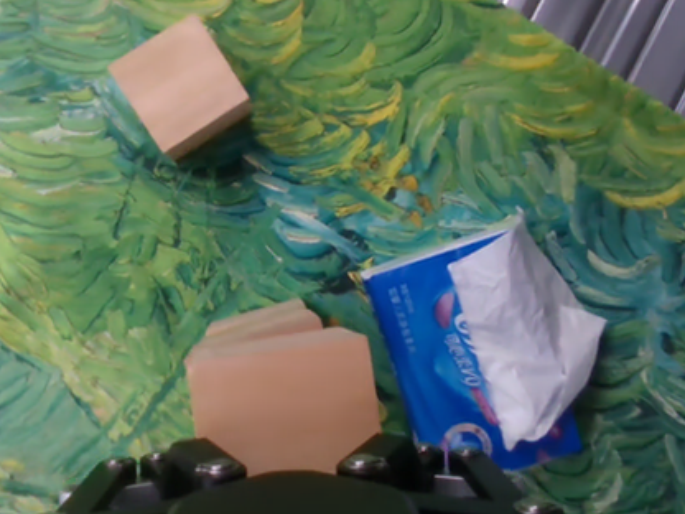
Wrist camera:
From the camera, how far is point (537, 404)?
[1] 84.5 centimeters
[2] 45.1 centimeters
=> [2]
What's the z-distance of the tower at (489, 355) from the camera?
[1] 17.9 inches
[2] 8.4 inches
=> [1]
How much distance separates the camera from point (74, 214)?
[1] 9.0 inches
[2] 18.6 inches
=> [2]
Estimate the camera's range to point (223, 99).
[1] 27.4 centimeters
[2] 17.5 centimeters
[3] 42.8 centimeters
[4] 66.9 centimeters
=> [3]
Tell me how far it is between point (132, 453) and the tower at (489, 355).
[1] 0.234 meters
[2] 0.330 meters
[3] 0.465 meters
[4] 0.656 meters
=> [1]
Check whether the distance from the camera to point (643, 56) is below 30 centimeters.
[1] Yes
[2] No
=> [2]
